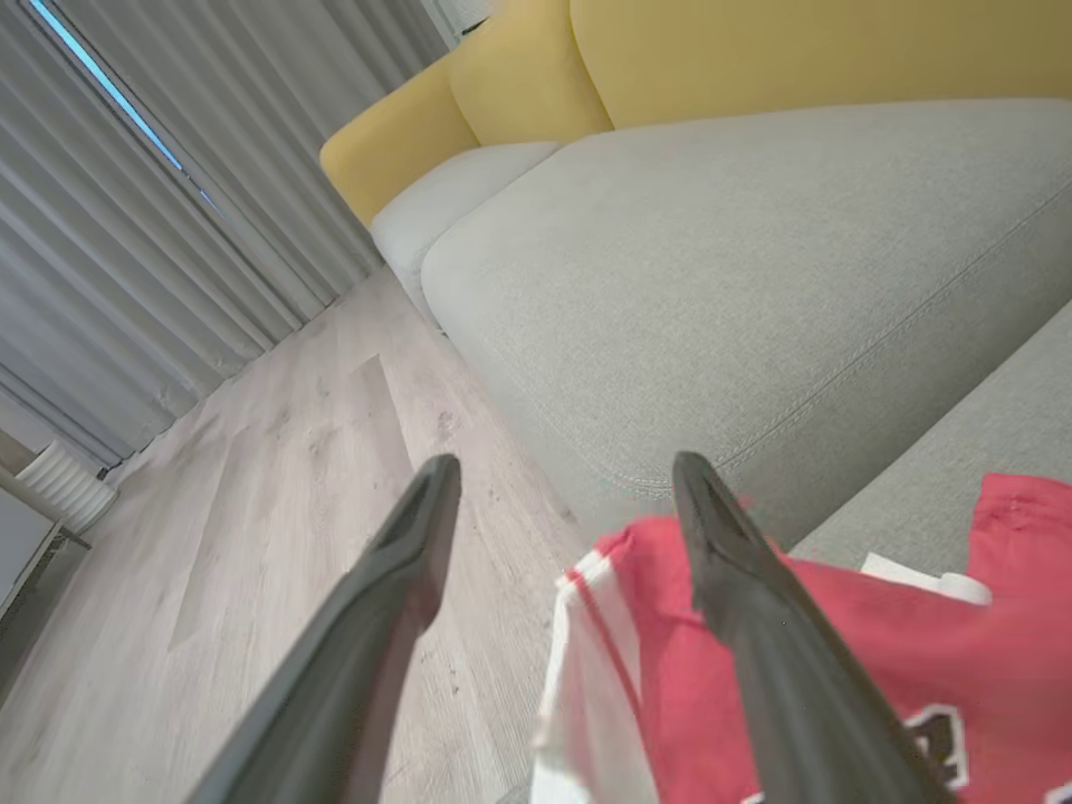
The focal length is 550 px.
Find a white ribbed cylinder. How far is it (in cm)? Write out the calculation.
Location: (55, 476)
Endpoints: (37, 455), (98, 516)
Size in pixels = √((98 - 37)² + (516 - 455)²) = 86 px
Actual size ≈ 35.0 cm
Distance from the camera = focal length · actual size / size in pixels = 550 · 35.0 / 86 = 223.8 cm
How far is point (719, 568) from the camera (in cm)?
8.0
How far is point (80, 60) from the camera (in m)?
2.346
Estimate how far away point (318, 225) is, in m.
2.974
